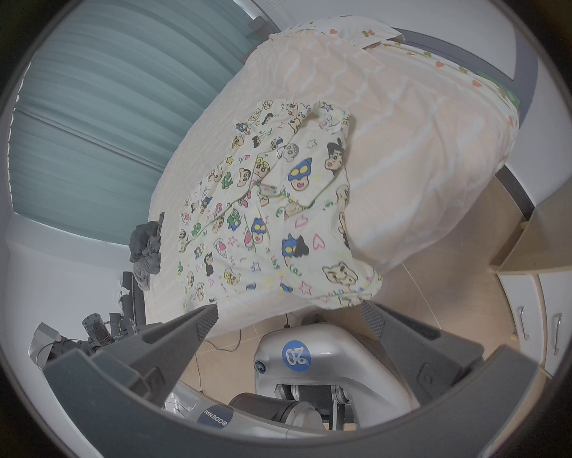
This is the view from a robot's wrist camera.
**Need depth of the spot at (170, 111) from the camera.
A. 0.423 m B. 0.999 m C. 0.650 m D. 0.275 m**
B. 0.999 m

**what depth is the spot at (209, 290) at
A. 0.350 m B. 0.672 m**
A. 0.350 m

**What is the true 3D distance from the spot at (209, 290) to the spot at (262, 205)?
A. 0.122 m B. 0.255 m**
B. 0.255 m

**Can you tell if the spot at (387, 146) is more than 0.3 m away from the camera?
A. No B. Yes**
A. No

**Depth reading at the spot at (240, 150)?
A. 0.269 m B. 0.391 m**
B. 0.391 m

**At what distance from the camera does the spot at (168, 255) appear?
A. 1.086 m B. 1.969 m C. 0.599 m**
C. 0.599 m

**What's the z-distance of the spot at (262, 205) from the camera?
A. 0.296 m B. 0.158 m**
A. 0.296 m

**distance from camera to the spot at (264, 278)?
A. 0.146 m B. 0.271 m**
B. 0.271 m

